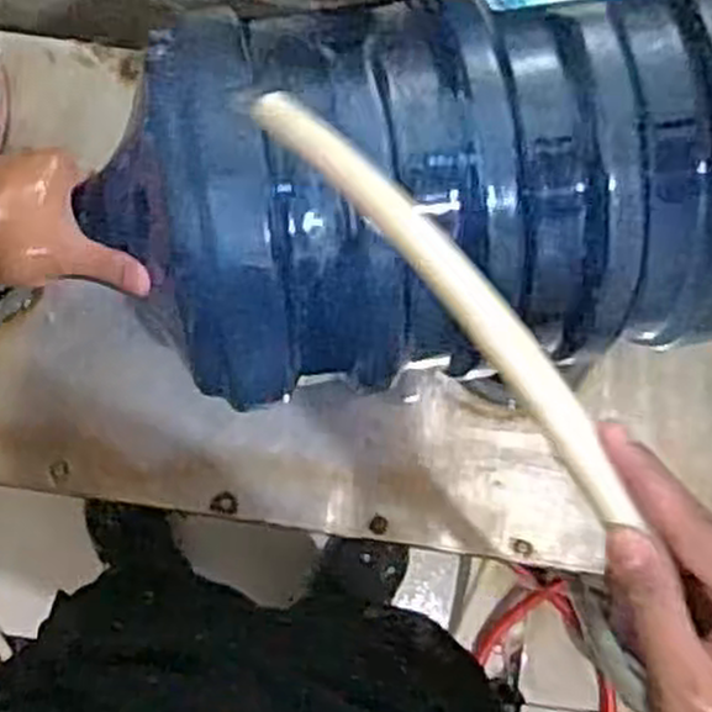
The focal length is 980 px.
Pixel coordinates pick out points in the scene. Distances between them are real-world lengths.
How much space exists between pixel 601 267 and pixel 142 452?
368mm

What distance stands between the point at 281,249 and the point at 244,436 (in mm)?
260

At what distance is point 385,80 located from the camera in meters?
0.548

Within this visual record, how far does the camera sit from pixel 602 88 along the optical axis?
1.813 ft

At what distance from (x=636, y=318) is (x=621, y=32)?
171 millimetres

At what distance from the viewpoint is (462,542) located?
31.14 inches

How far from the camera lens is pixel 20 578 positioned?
142.4 centimetres

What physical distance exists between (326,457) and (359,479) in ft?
0.108

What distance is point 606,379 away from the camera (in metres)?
0.805

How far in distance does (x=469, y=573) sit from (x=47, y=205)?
1.027 metres

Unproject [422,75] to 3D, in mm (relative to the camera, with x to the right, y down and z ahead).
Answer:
(36, -155, 549)

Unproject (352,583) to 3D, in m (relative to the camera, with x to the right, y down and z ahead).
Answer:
(-0.008, 0.318, 1.381)

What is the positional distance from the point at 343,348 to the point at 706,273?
0.714 ft

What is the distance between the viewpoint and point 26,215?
57.7 centimetres

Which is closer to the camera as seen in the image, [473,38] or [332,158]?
[332,158]

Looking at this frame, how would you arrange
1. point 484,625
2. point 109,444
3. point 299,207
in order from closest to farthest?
point 299,207
point 109,444
point 484,625

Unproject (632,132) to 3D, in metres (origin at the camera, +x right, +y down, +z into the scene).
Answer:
(0.149, -0.122, 0.555)

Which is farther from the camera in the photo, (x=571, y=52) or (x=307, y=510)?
(x=307, y=510)

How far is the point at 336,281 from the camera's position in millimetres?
559

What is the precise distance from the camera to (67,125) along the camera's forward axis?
0.794 meters

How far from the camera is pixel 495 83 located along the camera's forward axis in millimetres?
549

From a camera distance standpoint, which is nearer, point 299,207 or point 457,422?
point 299,207

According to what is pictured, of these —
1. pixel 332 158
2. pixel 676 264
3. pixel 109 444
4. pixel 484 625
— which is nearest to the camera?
pixel 332 158
